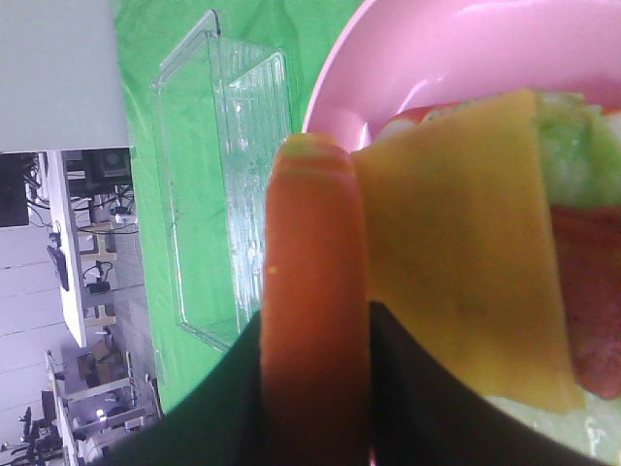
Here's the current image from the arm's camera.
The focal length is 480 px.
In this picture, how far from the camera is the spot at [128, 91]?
63.3 cm

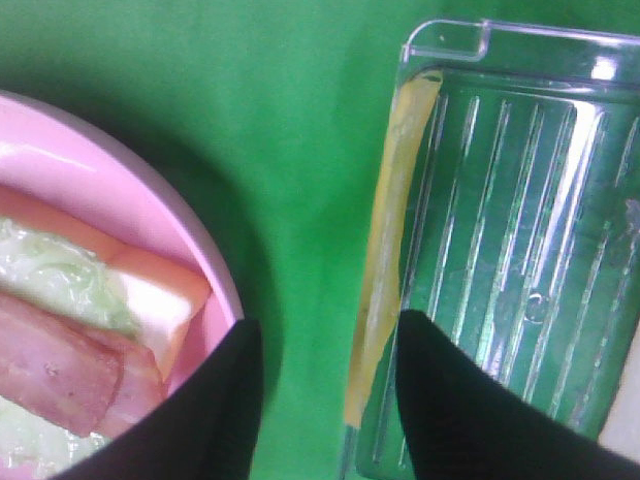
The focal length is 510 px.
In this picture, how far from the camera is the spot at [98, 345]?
19.4 cm

